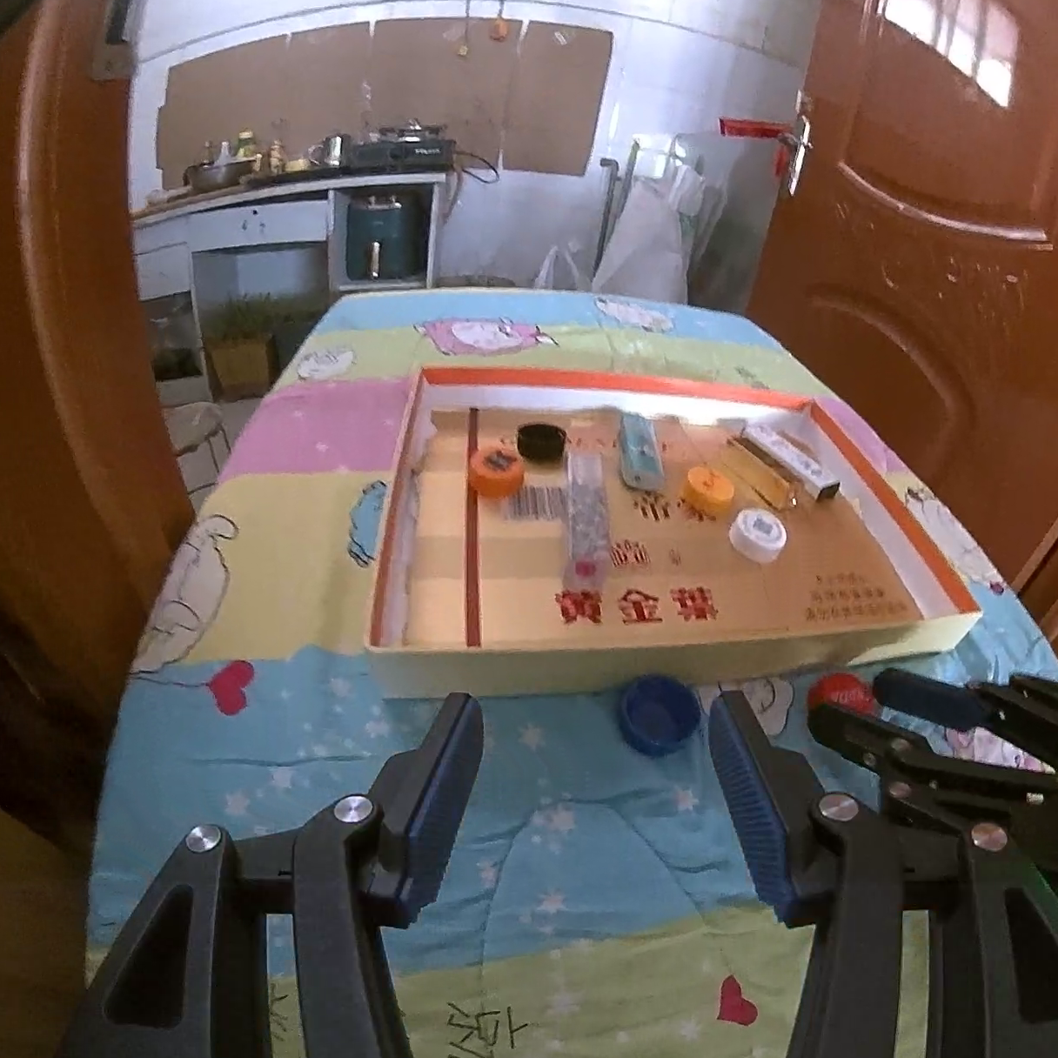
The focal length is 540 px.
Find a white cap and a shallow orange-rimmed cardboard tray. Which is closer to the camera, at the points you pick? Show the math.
White cap: at (757, 532), depth ≈ 27.5 cm
Shallow orange-rimmed cardboard tray: at (472, 607), depth ≈ 22.6 cm
Comparison: 22.6 < 27.5
Answer: shallow orange-rimmed cardboard tray
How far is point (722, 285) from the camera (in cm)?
151.1
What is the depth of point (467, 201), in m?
1.596
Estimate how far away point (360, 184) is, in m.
1.125
